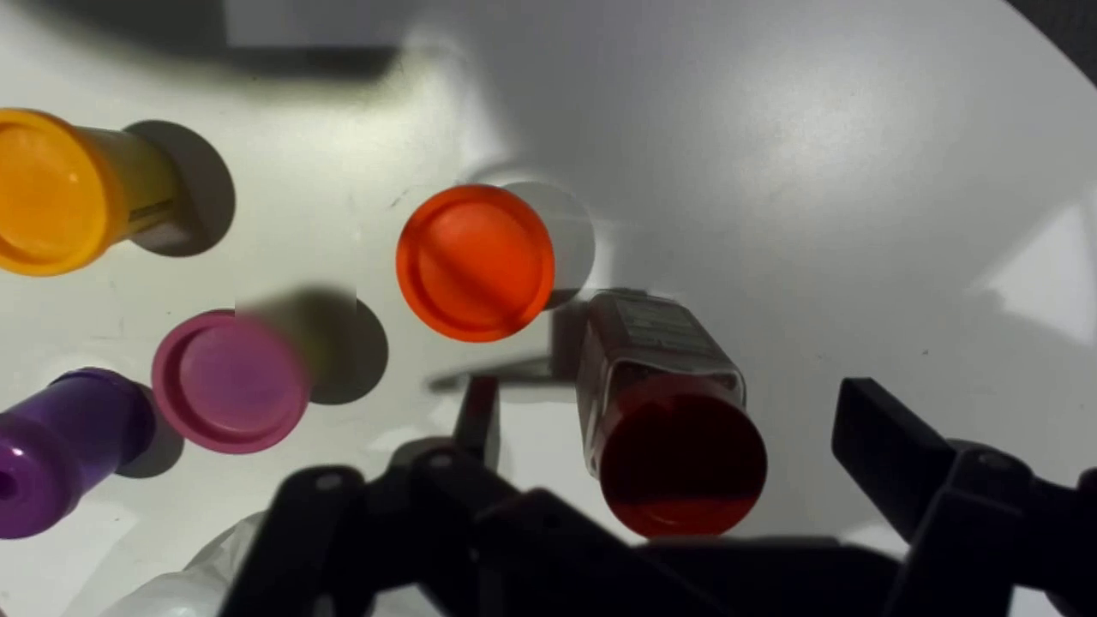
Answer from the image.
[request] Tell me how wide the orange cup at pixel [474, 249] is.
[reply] Close to 50 millimeters.
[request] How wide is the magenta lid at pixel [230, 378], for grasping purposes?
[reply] 50 millimeters or so.
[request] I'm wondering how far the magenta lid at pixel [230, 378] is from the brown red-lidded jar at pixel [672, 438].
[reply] Around 151 millimeters.
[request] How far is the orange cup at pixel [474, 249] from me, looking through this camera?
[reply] About 202 millimeters from the camera.
